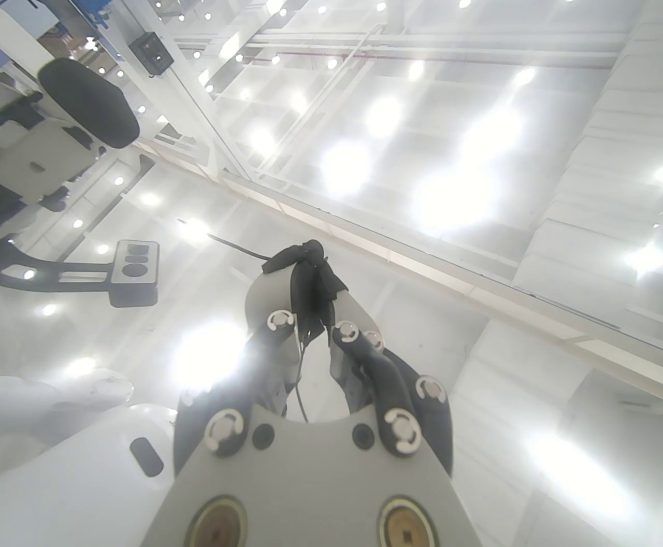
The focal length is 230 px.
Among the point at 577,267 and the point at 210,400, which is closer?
the point at 210,400

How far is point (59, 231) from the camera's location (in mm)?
4733

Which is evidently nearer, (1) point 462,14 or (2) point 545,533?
(2) point 545,533

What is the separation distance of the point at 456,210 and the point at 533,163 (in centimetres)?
146.3

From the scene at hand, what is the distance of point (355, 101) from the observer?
15.928 feet

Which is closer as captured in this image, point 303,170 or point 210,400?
point 210,400

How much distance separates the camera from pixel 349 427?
0.06m

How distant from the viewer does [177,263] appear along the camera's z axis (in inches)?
182.35

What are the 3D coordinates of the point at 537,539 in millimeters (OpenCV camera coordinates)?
(3457, 4235, 3650)

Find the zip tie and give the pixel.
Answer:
[236, 246]

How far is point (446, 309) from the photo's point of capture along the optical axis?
4.73 metres

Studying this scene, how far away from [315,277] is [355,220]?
182.46 inches

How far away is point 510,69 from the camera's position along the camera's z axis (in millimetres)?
4292

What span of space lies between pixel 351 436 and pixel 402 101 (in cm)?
601.0

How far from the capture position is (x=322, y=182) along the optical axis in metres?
4.79

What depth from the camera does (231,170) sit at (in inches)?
196.36

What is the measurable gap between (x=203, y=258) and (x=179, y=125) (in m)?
2.52

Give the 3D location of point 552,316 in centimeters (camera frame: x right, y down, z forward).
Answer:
(384.9, 74.0, 380.0)
